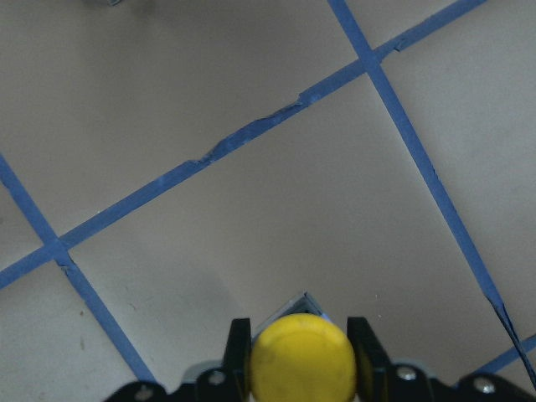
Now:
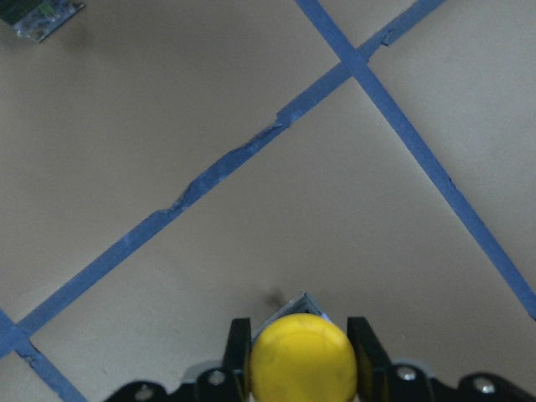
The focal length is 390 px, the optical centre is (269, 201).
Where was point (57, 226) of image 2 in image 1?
[105, 161]
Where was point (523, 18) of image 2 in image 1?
[515, 45]
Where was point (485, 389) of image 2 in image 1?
on the gripper
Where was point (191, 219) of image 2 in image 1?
[216, 172]
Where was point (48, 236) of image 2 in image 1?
[97, 168]
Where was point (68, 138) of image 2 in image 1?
[124, 89]
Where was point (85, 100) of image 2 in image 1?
[143, 59]
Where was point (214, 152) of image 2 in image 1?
[243, 118]
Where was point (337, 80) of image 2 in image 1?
[353, 74]
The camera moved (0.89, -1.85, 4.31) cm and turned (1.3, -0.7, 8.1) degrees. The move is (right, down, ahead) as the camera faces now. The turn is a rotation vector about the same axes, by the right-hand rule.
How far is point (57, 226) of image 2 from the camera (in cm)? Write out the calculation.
In image 1: (105, 161)
Lens distortion: small
Without the rotation = (105, 161) rotated by (-1.3, 0.7, -8.1) degrees = (107, 193)
Parallax in x = 107 - 57 = 50 px
Pixels from centre = 107 - 269 = -162 px
Depth = (focal length * move right - pixels from centre * move ahead) / parallax = (390 * 0.89 - (-162) * 4.31) / 50 = (347.1 - (-698.22)) / 50 = 1045.32 / 50 = 20.9 cm
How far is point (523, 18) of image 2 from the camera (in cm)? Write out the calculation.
In image 1: (515, 45)
Lens distortion: small
Without the rotation = (515, 45) rotated by (-1.3, 0.7, -8.1) degrees = (495, 21)
Parallax in x = 495 - 523 = -28 px
Pixels from centre = 495 - 269 = 226 px
Depth = (focal length * move right - pixels from centre * move ahead) / parallax = (390 * 0.89 - 226 * 4.31) / (-28) = (347.1 - 974.06) / (-28) = -626.96 / (-28) = 22.4 cm
